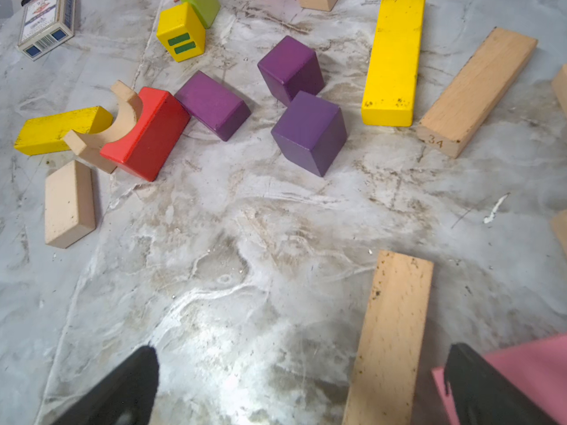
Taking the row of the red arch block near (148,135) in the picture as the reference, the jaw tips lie below it.
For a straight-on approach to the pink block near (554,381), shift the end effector 0.089 meters to the right and 0.015 meters down.
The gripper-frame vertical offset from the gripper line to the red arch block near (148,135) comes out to 0.028 meters up.
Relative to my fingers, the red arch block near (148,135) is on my left.
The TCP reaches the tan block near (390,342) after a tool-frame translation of 0.035 meters to the right, 0.020 meters down and 0.023 meters forward.
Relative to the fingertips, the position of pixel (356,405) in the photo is lower.
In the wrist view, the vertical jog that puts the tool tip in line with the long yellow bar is 0.073 meters up.
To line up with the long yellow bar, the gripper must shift right.
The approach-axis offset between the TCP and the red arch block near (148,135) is 0.138 meters.
